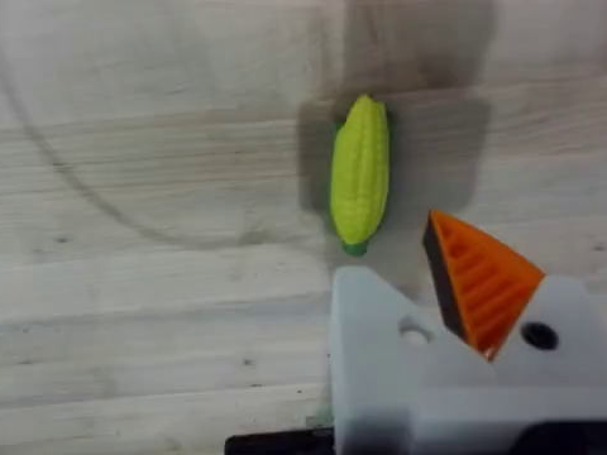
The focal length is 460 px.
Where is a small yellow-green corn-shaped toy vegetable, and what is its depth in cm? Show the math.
Location: (359, 171)
Endpoints: (330, 175), (390, 175)
Span in pixels = 390 - 330 = 60 px
Physical span ≈ 3.3 cm
Depth = focal length * physical span / span in pixels = 460 * 3.3 / 60 = 25.3 cm
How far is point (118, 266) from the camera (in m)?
0.30
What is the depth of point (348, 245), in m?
0.28
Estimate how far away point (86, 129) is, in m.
0.26
